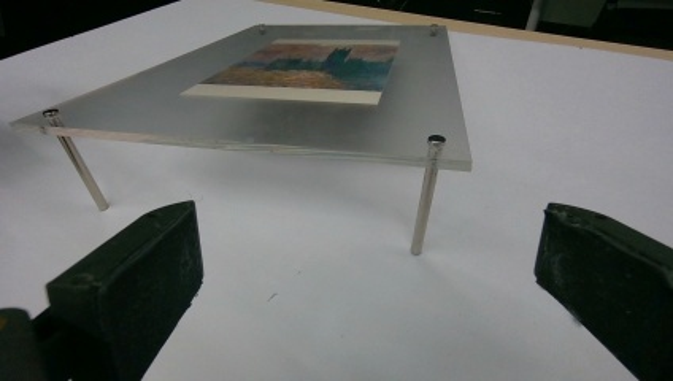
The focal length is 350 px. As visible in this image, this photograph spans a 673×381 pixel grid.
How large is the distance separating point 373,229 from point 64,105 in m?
0.209

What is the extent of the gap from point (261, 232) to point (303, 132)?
7.5cm

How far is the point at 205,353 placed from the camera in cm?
16.2

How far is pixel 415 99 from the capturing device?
0.672 ft

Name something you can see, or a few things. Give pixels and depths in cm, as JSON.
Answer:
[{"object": "panel", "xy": [278, 111], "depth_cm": 19.4}]

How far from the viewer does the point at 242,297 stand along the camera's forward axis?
0.595 feet

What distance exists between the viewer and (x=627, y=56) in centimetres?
33.5

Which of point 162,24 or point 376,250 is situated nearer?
point 376,250

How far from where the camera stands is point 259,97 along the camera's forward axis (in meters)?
0.214

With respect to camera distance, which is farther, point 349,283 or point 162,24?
point 162,24

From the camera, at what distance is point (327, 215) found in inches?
8.64

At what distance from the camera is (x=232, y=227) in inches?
8.53

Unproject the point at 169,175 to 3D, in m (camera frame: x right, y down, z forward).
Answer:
(-0.125, -0.011, 0.258)

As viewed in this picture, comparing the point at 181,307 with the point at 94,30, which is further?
the point at 94,30

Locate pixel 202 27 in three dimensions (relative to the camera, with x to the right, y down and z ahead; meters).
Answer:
(-0.190, -0.231, 0.488)

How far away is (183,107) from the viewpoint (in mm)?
204

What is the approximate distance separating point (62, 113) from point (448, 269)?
0.791 ft

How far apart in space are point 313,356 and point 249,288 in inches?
2.01
